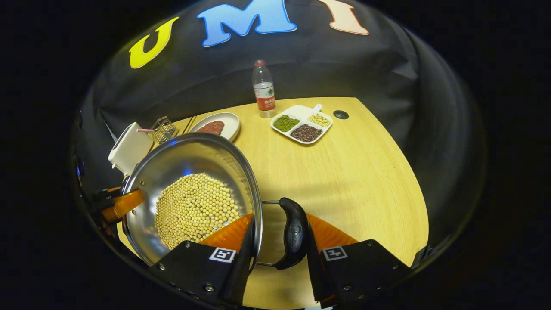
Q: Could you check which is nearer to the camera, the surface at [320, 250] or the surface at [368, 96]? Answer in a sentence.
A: Comparing the surface at [320, 250] with the surface at [368, 96], the nearer to the camera is the surface at [320, 250].
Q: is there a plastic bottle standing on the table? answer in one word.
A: yes
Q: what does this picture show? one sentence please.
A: a wide-angle view of a gripper at the handle of a metal pot on a wooden table, with a bottle and some dishes of food-like items further back.
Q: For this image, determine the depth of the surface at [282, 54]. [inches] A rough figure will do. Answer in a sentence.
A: The distance between the camera and the surface at [282, 54] comes out to 14 in.
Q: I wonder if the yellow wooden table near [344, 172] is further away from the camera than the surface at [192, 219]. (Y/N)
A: Y
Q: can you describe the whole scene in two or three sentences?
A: a gripper with orange fingers is at the handle of a metal pot full of round, pale yellow beans or beads on a light wooden table. behind it are a bottle with a red label, a white divided dish holding green, dark and yellowish bits, and a white plate with something reddish on it. a dark backdrop with big colorful letters hangs at the back.
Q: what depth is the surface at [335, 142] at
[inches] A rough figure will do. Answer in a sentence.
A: Along the camera's viewing axis, the surface at [335, 142] is 13 in out.
